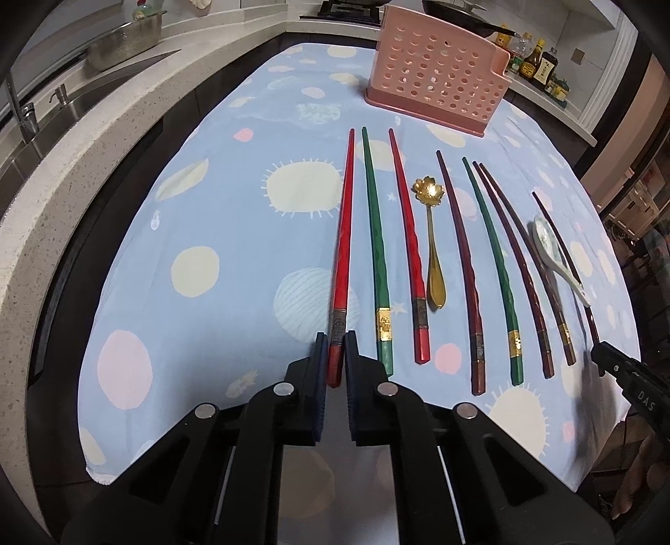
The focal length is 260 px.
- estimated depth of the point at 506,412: 12 centimetres.
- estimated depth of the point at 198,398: 11 centimetres.
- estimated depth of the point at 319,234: 17 centimetres.
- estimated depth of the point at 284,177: 19 centimetres.
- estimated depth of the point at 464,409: 6 centimetres.
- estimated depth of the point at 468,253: 18 centimetres.
